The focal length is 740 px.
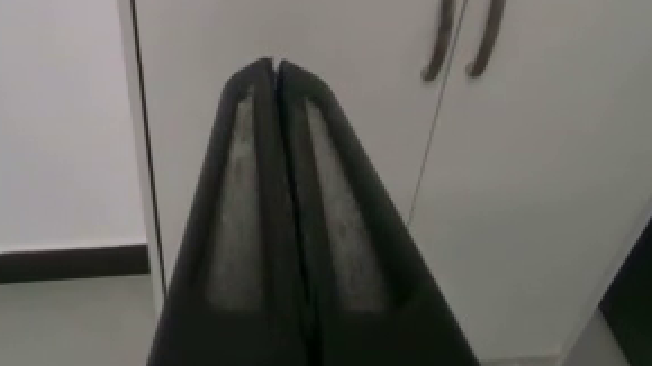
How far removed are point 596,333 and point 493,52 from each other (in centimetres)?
77.4

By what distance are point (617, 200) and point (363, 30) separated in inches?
15.19

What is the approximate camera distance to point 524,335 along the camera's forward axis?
1.028 meters

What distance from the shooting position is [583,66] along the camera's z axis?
0.669 metres

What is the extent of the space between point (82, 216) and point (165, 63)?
0.638 m

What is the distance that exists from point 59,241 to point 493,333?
660mm

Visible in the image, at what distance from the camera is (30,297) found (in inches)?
46.82

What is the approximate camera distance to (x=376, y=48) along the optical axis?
0.602 m

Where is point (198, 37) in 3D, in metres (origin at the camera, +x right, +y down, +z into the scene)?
(-0.096, -0.111, 0.548)

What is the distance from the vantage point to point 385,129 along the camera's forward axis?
26.63 inches

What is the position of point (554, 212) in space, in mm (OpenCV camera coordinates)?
(234, 28, 824)

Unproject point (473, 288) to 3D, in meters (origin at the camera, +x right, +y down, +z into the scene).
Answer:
(0.167, 0.121, 0.914)

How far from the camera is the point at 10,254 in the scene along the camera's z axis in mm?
1149

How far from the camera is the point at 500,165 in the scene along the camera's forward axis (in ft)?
2.461

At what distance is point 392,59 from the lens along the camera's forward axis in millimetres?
615

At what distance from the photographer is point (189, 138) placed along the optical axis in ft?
2.042

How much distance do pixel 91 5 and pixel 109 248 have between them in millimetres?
465

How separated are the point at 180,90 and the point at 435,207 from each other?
1.035 feet
